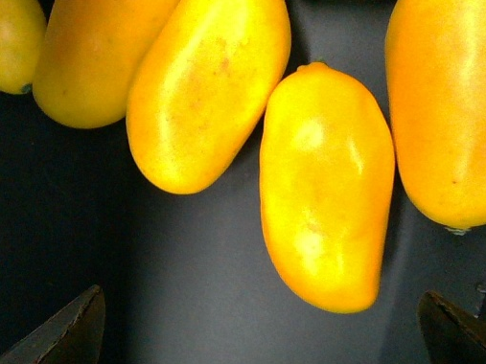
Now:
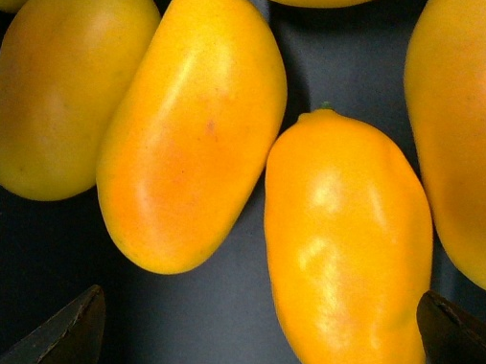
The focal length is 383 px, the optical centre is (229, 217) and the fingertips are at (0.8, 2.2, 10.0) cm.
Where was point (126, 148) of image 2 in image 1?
[155, 77]
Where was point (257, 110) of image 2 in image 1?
[264, 56]
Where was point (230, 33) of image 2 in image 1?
out of view
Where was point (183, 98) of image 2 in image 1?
[206, 38]
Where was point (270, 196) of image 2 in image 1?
[268, 132]
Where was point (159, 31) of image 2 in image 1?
out of view
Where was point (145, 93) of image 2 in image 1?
[175, 33]
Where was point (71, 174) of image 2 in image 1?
[105, 103]
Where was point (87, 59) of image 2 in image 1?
[131, 3]
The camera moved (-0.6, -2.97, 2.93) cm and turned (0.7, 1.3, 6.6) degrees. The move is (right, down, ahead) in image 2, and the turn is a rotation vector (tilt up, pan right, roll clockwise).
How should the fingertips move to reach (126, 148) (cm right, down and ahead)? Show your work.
Same point in image 1: (155, 77)
Lens distortion: small
With the camera's turn undone = (155, 77) rotated by (-0.7, -1.3, -6.6) degrees = (131, 91)
Disparity in y = 91 − 148 = -57 px
Pixels from centre = 91 − 217 = -126 px
Depth = (focal length × move down − pixels from centre × move ahead) ÷ disparity = (383 × (-2.97) − (-126) × 2.93) ÷ (-57) = (-1137.51 − (-369.18)) ÷ (-57) = -768.33 ÷ (-57) = 13.5 cm
Right of the camera = (x − centre x) × depth ÷ focal length = (126 − 229) × 13.5 ÷ 383 = -3.6 cm
Down from the camera = (y − centre y) × depth ÷ focal length = (148 − 217) × 13.5 ÷ 383 = -2.4 cm
From the fingertips = (right, down, depth) − fingertips = (-3.6, -2.4, 13.5) − (0.8, 2.2, 10.0) = (-4.4, -4.6, 3.5) cm
Would closing now pinch that exact spot? no
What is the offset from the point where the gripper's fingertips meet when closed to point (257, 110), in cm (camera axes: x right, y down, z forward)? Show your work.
Same point in image 1: (264, 56)
Lens distortion: small
With the camera's turn undone = (264, 56) rotated by (-0.7, -1.3, -6.6) degrees = (237, 59)
Disparity in y = 59 − 110 = -51 px
Pixels from centre = 59 − 217 = -158 px
Depth = (focal length × move down − pixels from centre × move ahead) ÷ disparity = (383 × (-2.97) − (-158) × 2.93) ÷ (-51) = (-1137.51 − (-462.94)) ÷ (-51) = -674.57 ÷ (-51) = 13.2 cm
Right of the camera = (x − centre x) × depth ÷ focal length = (257 − 229) × 13.2 ÷ 383 = 1.0 cm
Down from the camera = (y − centre y) × depth ÷ focal length = (110 − 217) × 13.2 ÷ 383 = -3.7 cm
From the fingertips = (right, down, depth) − fingertips = (1.0, -3.7, 13.2) − (0.8, 2.2, 10.0) = (0.2, -5.9, 3.2) cm
Would closing now pinch that exact spot? no
